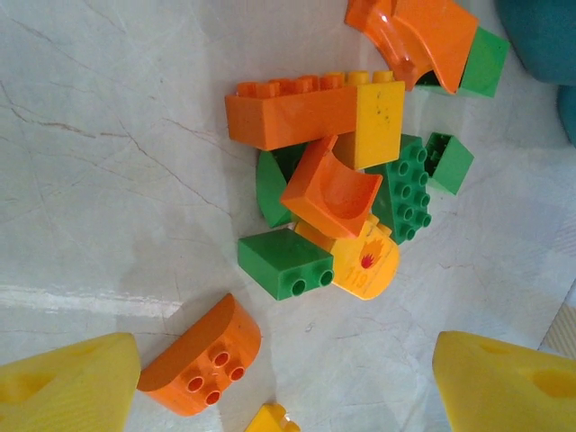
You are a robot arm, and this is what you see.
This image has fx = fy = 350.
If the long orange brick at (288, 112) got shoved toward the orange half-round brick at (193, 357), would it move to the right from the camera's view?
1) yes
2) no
2) no
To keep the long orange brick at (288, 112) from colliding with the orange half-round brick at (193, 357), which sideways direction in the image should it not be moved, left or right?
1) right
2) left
2) left
